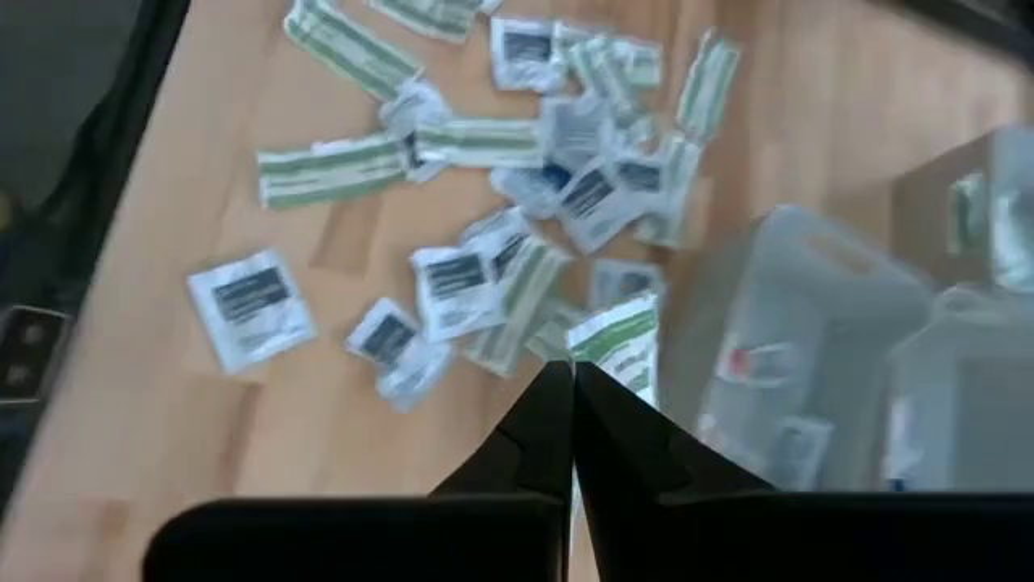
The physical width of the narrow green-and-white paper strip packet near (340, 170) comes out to 3.4 centimeters.
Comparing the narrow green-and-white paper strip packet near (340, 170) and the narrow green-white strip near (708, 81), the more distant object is the narrow green-white strip.
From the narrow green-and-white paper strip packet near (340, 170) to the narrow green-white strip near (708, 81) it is 28.2 centimeters.
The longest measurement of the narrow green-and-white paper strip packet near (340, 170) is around 8.4 centimeters.
